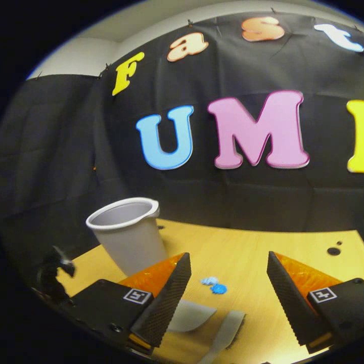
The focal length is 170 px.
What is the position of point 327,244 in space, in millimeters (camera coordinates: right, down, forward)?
(482, 256, 347)

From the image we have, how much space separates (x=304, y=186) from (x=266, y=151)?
19.3 cm

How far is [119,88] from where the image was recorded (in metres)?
0.809

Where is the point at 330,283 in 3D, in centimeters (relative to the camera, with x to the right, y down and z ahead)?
(8.6, 7.5, 4.8)

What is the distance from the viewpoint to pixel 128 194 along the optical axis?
38.65 inches

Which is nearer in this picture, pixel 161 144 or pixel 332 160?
pixel 332 160

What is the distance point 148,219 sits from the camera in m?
0.406

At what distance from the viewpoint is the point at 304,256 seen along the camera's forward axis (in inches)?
13.60

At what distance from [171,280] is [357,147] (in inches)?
25.31

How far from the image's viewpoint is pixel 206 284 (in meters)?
0.364

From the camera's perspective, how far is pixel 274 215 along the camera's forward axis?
0.527 m

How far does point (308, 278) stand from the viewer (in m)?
0.064

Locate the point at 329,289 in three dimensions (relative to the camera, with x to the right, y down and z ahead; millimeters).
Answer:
(76, 71, 41)

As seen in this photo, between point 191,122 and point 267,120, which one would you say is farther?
point 191,122

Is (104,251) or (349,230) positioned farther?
(104,251)

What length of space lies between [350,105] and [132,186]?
3.702 ft

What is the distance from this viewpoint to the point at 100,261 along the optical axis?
540 mm

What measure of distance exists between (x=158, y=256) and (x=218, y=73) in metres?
0.750

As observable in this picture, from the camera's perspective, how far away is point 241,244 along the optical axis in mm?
526

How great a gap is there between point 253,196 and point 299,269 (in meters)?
0.509

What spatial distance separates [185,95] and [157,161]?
368mm
